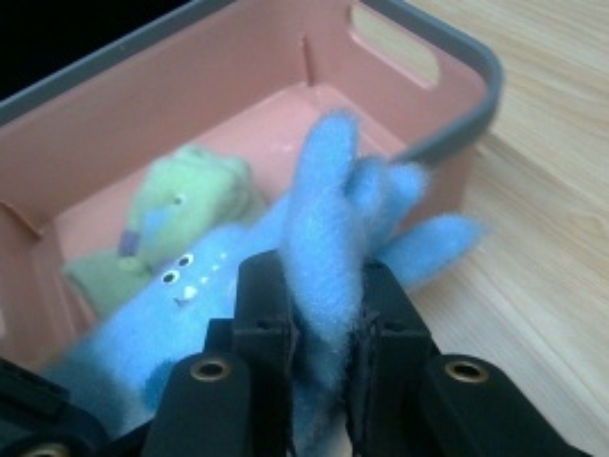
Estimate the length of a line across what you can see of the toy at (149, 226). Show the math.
Physical size ≈ 11.2 cm
Endpoints: (68, 279), (245, 164)
Apparent size = √((245 − 68)² + (279 − 164)²) = 211 px
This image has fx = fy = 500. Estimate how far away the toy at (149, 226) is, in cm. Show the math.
Depth = focal length × physical size ÷ apparent size = 500 × 11.2 ÷ 211 = 26.5 cm
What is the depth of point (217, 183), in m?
0.259
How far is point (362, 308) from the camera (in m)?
0.087
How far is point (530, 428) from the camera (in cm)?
5.8
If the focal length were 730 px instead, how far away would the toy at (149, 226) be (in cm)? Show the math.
Depth = focal length × physical size ÷ apparent size = 730 × 11.2 ÷ 211 = 38.7 cm
